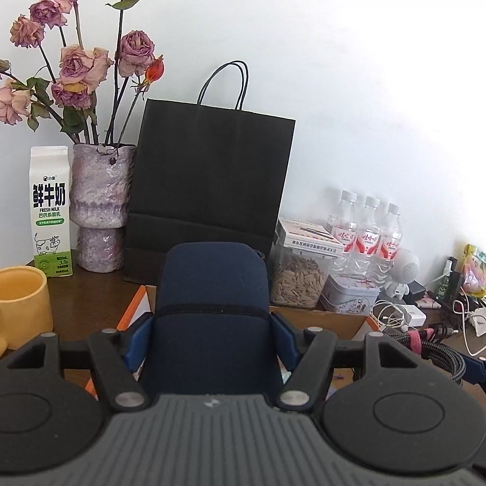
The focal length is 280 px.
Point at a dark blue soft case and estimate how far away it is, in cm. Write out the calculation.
Pixel: (211, 317)
Opposite edges: (153, 320), (270, 317)
Size in the image = √((270 - 153)² + (320 - 317)²) = 117 px
True size ≈ 5.7 cm
Distance = focal length · true size / size in the image = 280 · 5.7 / 117 = 13.6 cm
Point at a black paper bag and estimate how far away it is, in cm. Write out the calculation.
Pixel: (211, 177)
Opposite edges: (135, 162), (282, 187)
Size in the image = √((282 - 135)² + (187 - 162)²) = 149 px
True size ≈ 24.7 cm
Distance = focal length · true size / size in the image = 280 · 24.7 / 149 = 46.4 cm
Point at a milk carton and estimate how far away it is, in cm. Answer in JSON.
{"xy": [51, 211], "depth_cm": 42.0}
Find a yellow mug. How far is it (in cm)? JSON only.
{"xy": [13, 311], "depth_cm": 25.8}
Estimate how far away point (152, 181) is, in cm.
45.8
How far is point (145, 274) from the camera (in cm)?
50.6
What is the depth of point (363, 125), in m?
0.504
